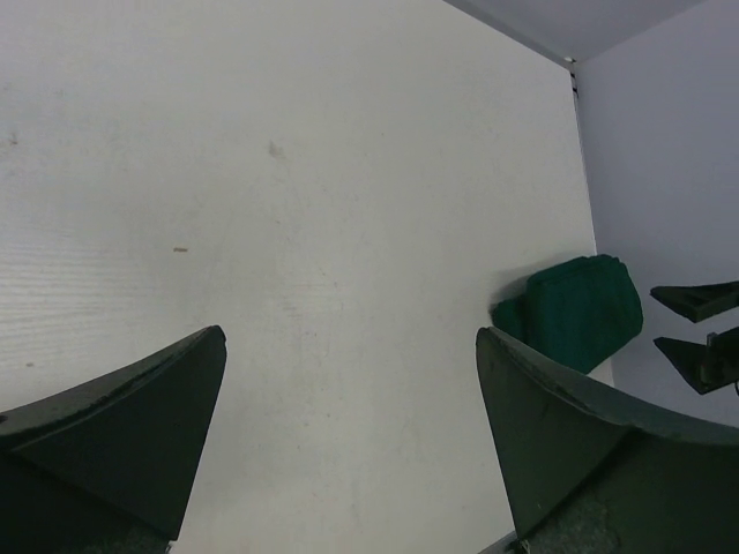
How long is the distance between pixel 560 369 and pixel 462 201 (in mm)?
490

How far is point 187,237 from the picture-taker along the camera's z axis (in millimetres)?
352

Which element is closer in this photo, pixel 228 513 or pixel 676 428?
pixel 676 428

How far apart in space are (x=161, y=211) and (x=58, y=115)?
0.293ft

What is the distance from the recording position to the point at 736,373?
1.703ft

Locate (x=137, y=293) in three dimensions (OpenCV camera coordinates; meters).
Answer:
(-0.165, 0.008, 0.325)

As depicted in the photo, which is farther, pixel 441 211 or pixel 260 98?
pixel 441 211

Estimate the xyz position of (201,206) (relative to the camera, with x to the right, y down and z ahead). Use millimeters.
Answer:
(-133, -61, 362)

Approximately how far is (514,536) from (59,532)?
1.976ft

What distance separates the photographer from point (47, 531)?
0.227ft

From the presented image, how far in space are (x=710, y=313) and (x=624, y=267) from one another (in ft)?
0.796

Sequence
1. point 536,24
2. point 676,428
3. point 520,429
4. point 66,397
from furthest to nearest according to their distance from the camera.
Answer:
point 536,24 → point 520,429 → point 66,397 → point 676,428

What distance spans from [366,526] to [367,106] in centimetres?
42.5

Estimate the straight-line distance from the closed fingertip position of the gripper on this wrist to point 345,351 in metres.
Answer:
0.288

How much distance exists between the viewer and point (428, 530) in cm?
47.0

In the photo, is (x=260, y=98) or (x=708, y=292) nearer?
(x=260, y=98)

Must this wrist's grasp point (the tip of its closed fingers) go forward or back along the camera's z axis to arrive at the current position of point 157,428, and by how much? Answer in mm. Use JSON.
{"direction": "back", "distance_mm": 48}

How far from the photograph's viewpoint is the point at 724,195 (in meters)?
0.714

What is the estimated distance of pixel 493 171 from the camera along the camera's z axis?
625 mm

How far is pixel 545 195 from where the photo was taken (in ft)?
2.316

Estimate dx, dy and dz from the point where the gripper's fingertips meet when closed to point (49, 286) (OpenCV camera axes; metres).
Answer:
(-0.202, -0.014, 0.142)

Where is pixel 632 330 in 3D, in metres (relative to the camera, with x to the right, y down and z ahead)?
(0.434, 0.079, 0.737)

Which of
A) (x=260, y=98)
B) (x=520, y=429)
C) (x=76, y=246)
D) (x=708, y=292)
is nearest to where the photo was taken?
(x=520, y=429)

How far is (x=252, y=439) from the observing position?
364 mm

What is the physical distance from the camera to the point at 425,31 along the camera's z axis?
571 millimetres

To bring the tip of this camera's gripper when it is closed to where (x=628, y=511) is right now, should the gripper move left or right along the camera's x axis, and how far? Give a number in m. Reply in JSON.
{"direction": "right", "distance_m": 0.042}

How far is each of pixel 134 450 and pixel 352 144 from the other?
1.380ft
